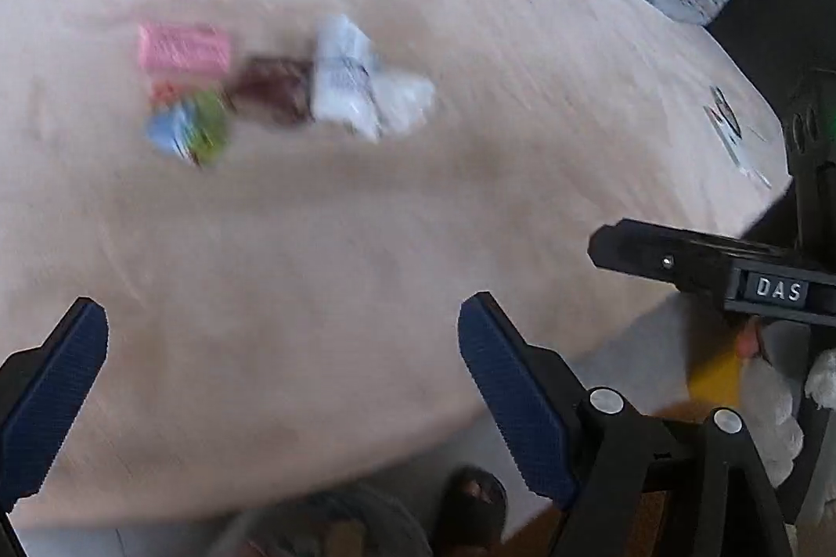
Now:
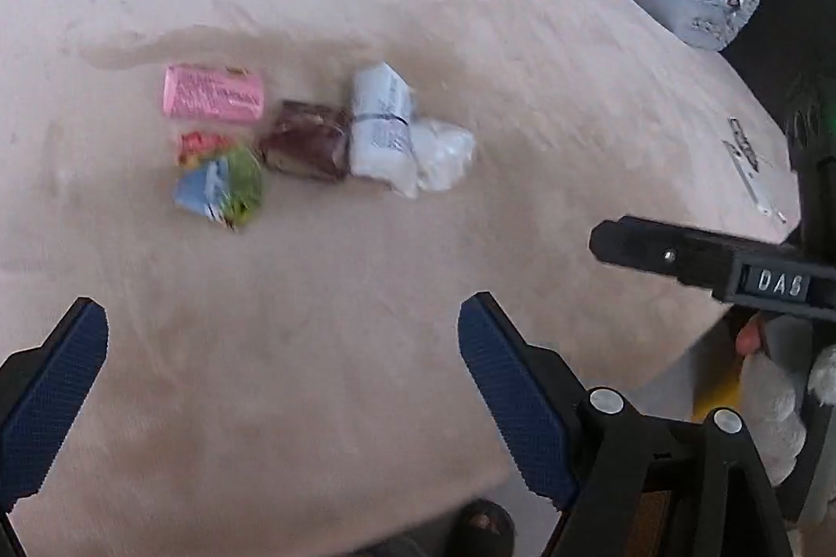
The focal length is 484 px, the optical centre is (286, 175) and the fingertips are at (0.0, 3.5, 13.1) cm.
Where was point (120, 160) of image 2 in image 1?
[98, 109]
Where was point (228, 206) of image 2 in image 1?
[195, 145]
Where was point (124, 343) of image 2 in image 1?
[96, 267]
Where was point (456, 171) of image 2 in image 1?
[416, 116]
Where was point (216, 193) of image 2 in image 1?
[184, 135]
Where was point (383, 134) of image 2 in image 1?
[346, 84]
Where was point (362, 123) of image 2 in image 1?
[325, 74]
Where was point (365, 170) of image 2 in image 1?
[326, 114]
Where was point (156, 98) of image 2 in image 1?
[132, 55]
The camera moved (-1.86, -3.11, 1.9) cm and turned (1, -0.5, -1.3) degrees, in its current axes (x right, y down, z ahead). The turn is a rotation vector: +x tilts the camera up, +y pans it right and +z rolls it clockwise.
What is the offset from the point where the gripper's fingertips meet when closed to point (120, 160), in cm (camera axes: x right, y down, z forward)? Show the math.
In image 1: (98, 109)
Lens distortion: too large to triangulate
Estimated depth ≈ 27.8 cm
Right of the camera ≈ -9.9 cm
Down from the camera ≈ -0.9 cm
From the fingertips = (right, down, depth) - fingertips = (-9.9, -0.9, 27.8) - (0.0, 3.5, 13.1) = (-9.9, -4.4, 14.7) cm
Between the fingers? no
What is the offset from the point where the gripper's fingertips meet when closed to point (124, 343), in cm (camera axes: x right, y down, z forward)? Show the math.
In image 1: (96, 267)
Lens distortion: too large to triangulate
Estimated depth ≈ 21.1 cm
Right of the camera ≈ -7.7 cm
Down from the camera ≈ 8.0 cm
From the fingertips = (right, down, depth) - fingertips = (-7.7, 8.0, 21.1) - (0.0, 3.5, 13.1) = (-7.7, 4.5, 8.0) cm
Between the fingers? no
